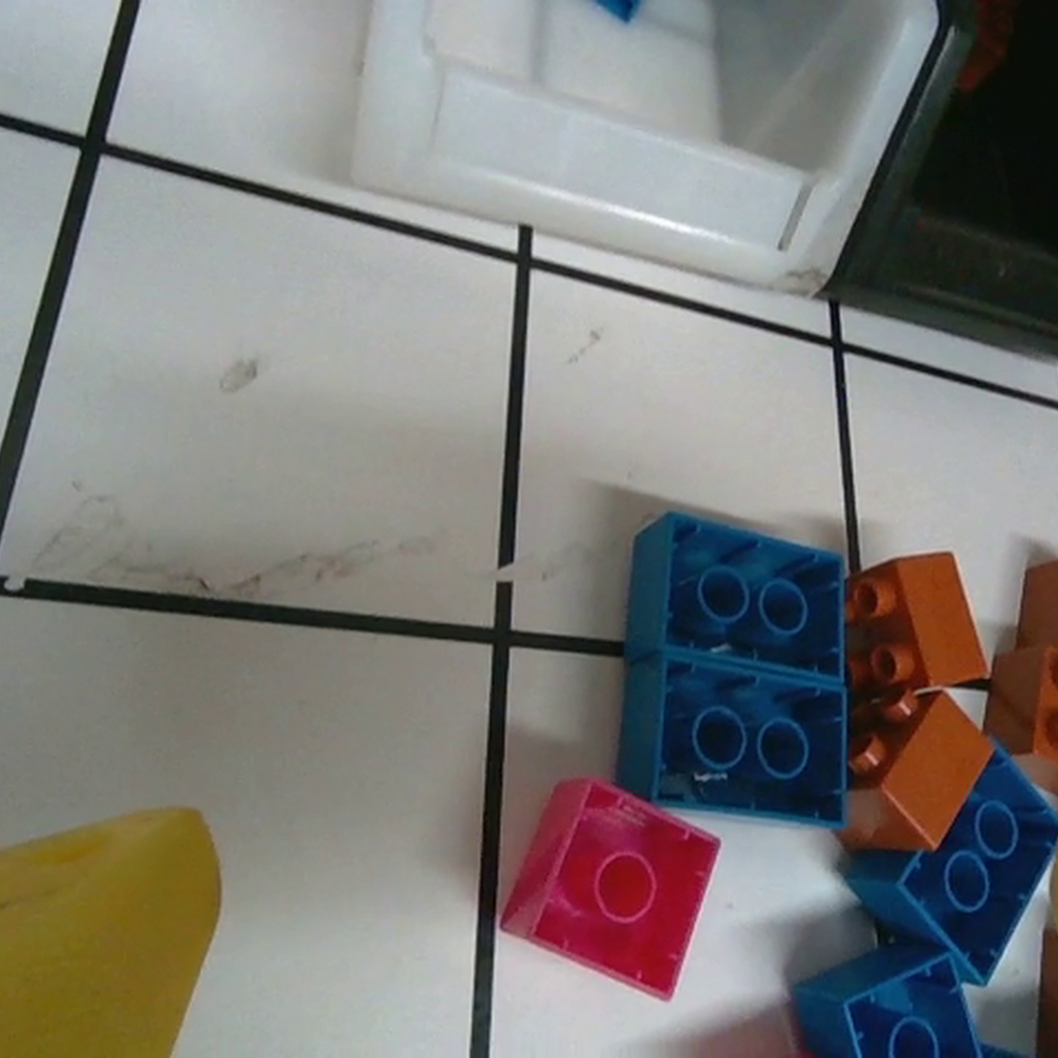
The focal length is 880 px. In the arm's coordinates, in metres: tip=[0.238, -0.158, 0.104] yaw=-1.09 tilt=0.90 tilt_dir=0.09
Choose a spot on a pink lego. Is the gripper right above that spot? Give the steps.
Pink lego: pixel (613, 882)
Where the gripper would land: (423, 851)
Error right in the picture ~ 0.033 m
Error up in the picture ~ -0.006 m
Picture right, in the arm's axes = (cos(yaw), sin(yaw)) = (cos(-1.09), sin(-1.09)) = (0.462, -0.887)
Picture up, in the arm's axes = (-sin(yaw), cos(yaw)) = (0.887, 0.462)
Move = error right * picture right + error up * picture up = 0.033 * (0.462, -0.887) + (-0.006) * (0.887, 0.462) = (0.010, -0.032) m
Goal = tip + move = (0.238, -0.158) + (0.010, -0.032) = (0.248, -0.190) m
Length of the move = sqrt(0.010**2 + (-0.032)**2) = 0.034 m
Lined up (within 0.02 m)? 0.034 >= 0.02, so no
